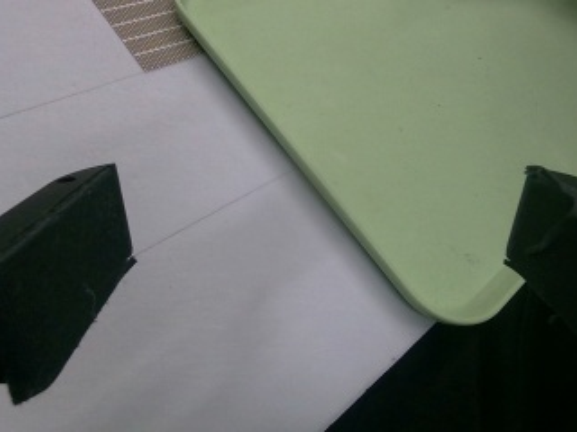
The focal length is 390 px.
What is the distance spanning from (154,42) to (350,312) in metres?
0.188

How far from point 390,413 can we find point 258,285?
0.264ft

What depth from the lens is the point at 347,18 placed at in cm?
27.6

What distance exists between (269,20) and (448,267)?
0.190 metres

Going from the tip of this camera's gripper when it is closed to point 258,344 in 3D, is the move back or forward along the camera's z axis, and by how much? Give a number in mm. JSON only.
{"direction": "forward", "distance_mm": 62}

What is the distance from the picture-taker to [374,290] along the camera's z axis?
195 millimetres

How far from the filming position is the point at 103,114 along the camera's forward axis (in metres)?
0.200

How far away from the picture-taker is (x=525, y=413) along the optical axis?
0.186m

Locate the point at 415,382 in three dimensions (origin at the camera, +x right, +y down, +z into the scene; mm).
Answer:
(59, 77, 179)

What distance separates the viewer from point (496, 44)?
0.309 meters

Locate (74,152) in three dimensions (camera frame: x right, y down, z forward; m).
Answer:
(-0.102, -0.031, 0.187)

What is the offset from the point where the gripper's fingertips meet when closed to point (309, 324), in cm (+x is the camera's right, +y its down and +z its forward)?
(0.4, 5.4, 7.1)

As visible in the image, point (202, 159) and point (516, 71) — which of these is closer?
point (202, 159)

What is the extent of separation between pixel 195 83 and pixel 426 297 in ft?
0.564

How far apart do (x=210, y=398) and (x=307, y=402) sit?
4.0 cm

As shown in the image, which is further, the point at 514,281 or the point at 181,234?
the point at 514,281

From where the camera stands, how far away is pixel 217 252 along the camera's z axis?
7.20 inches

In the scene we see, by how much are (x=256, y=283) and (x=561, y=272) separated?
5.04 inches

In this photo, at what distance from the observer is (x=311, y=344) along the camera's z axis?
17.5 cm

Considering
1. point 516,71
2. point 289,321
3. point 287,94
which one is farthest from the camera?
point 516,71

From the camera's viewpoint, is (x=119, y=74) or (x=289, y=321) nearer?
(x=289, y=321)

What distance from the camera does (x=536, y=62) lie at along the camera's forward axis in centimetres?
31.3

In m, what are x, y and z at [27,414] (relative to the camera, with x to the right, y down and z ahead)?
(-0.093, 0.071, 0.139)

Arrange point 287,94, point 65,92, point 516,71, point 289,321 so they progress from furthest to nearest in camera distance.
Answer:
point 516,71 > point 287,94 > point 65,92 > point 289,321

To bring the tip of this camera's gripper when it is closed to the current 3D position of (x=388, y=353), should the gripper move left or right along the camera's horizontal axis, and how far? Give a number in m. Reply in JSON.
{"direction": "right", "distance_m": 0.041}

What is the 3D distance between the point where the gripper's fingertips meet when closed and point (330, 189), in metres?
0.096

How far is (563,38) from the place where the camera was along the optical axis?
1.112 ft
